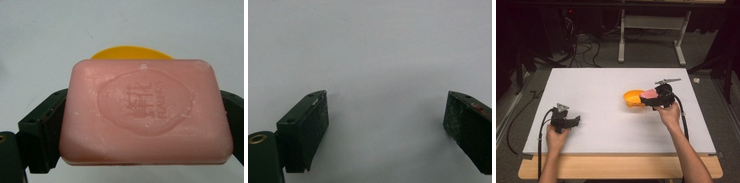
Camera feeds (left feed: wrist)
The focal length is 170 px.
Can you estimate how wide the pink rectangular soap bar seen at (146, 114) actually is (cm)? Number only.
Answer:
5.1
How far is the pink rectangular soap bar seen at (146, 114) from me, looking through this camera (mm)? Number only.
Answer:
74
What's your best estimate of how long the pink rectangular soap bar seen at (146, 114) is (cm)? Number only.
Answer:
7.5
